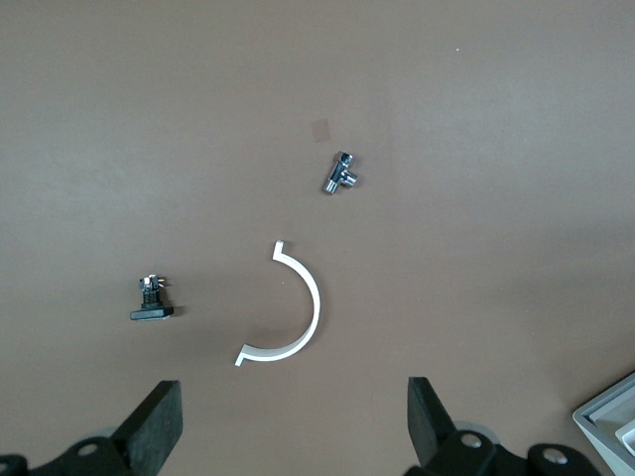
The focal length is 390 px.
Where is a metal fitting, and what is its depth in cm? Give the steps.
Pixel: (340, 176)
Edge pixels: (331, 171), (355, 180)
Size in pixels = sqrt((355 - 331)^2 + (180 - 171)^2) = 26 px
Actual size: about 3.6 cm
Distance from the camera = focal length * actual size / size in pixels = 390 * 3.6 / 26 = 54.0 cm
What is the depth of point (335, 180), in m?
0.53
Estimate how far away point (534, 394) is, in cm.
57.8
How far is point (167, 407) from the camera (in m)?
0.14
